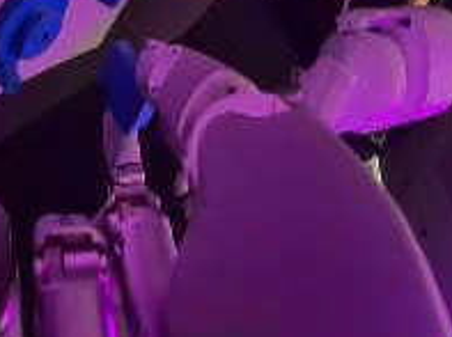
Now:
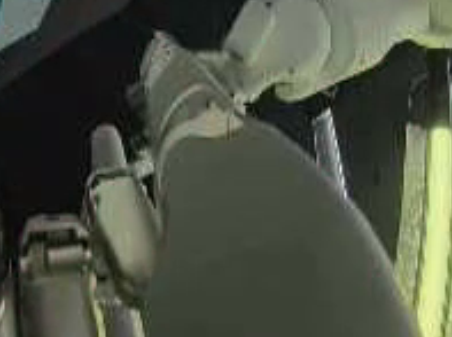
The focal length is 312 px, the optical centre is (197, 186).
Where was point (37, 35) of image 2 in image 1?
[101, 53]
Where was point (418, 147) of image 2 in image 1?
out of view
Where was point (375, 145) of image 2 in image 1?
[424, 198]
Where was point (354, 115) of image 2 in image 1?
[404, 165]
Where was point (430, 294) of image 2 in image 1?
out of view
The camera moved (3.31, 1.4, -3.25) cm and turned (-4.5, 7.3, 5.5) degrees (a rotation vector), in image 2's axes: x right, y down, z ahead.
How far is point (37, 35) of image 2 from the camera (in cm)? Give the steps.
Same point in image 1: (101, 53)
Lens distortion: too large to triangulate
Depth by eye ≈ 38.5 cm
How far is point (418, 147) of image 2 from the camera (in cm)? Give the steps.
Same point in image 1: out of view, so can't triangulate
Depth by eye ≈ 48.4 cm
